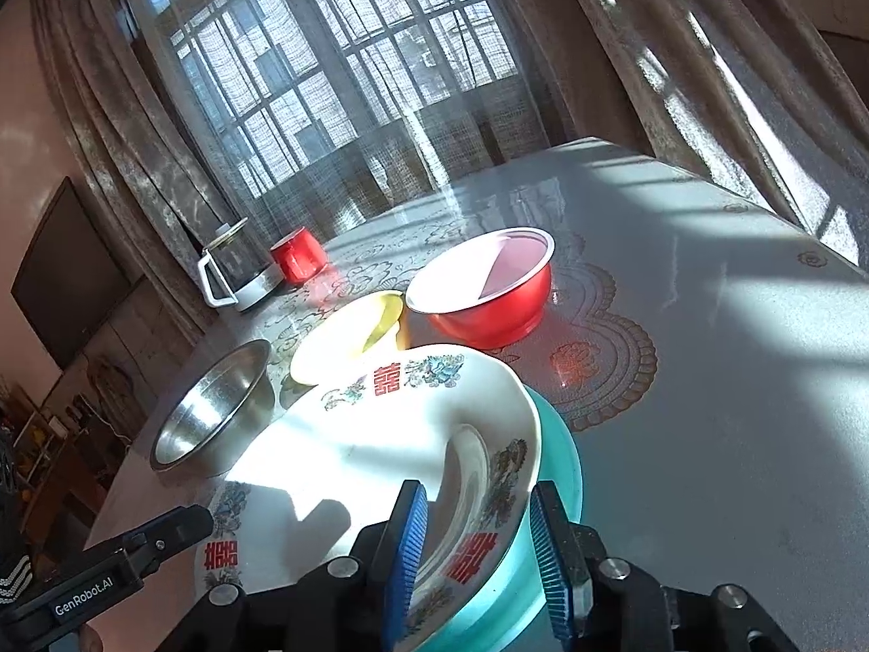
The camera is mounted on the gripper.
Looking from the teal plate located at (506,604) in the image, is the red mug located at (298,252) up or down?
up
From the yellow bowl located at (367,326), is the teal plate located at (506,604) down or up in the frame?
down
To place the yellow bowl located at (367,326) at the teal plate located at (506,604), which direction across the image would it travel, left or right?
right
Can you tell me if the yellow bowl located at (367,326) is right or left of the steel bowl located at (215,445) in this shot?
right
From the teal plate located at (506,604), is the steel bowl located at (215,445) down or up in the frame?
up
For the red mug located at (298,252), the stationary target, which direction must the red bowl located at (470,279) be moved horizontally in the image?
left
camera-relative depth of the red mug located at (298,252) versus the steel bowl located at (215,445): farther or closer?
farther
